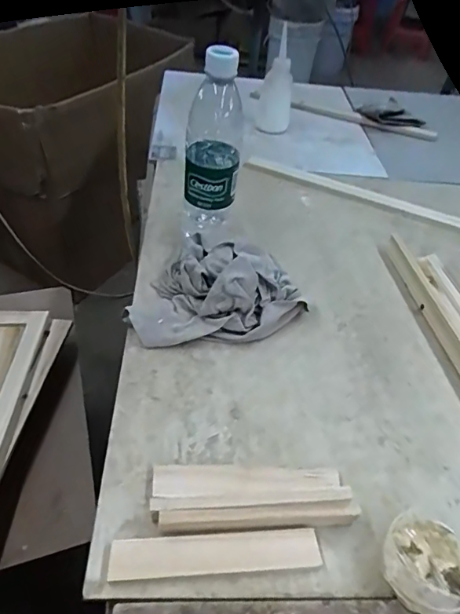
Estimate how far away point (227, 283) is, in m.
0.479
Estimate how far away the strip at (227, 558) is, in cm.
34.2
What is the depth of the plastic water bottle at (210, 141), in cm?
52.0
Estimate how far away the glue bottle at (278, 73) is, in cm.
77.3
